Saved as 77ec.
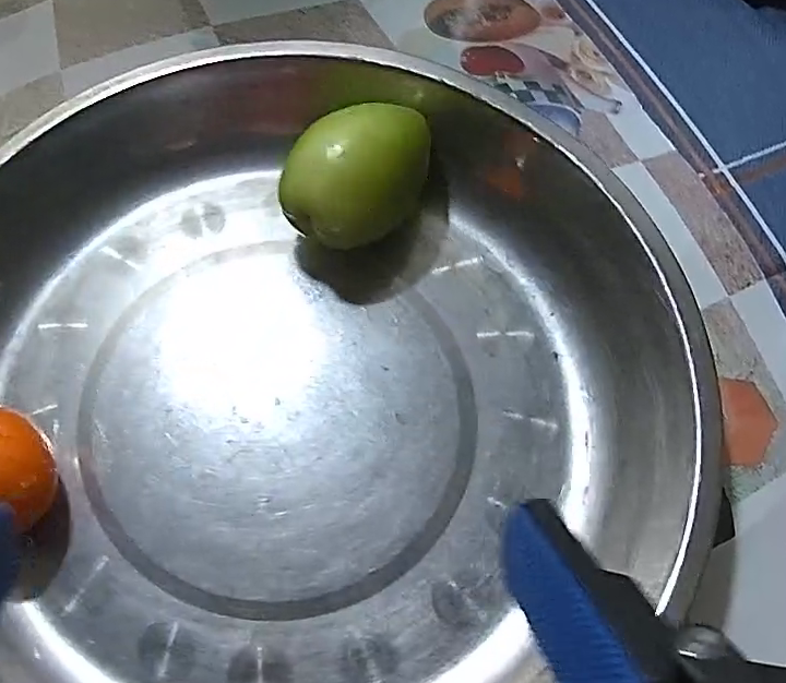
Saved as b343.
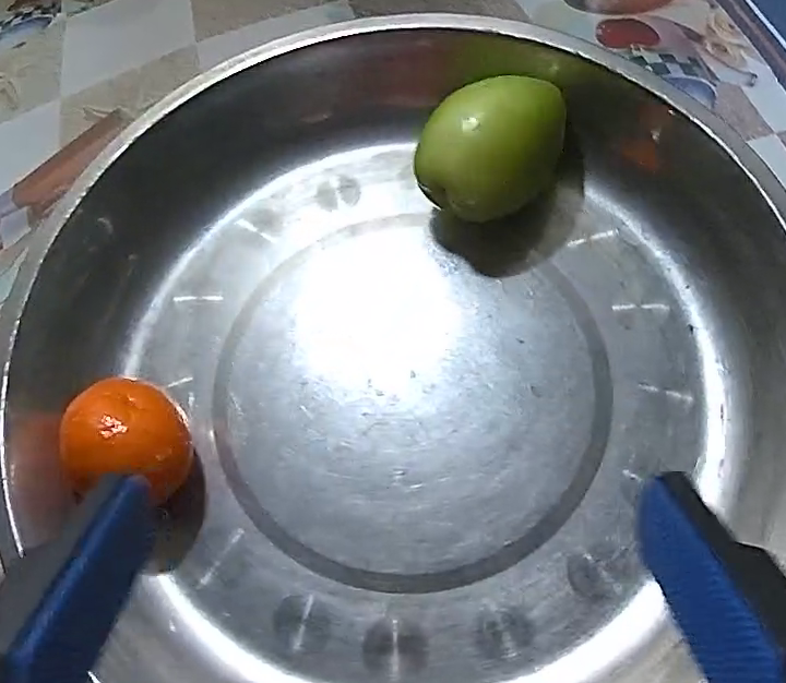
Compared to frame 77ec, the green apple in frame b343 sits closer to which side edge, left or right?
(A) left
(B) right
B
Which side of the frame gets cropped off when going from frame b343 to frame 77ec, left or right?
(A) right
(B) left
B
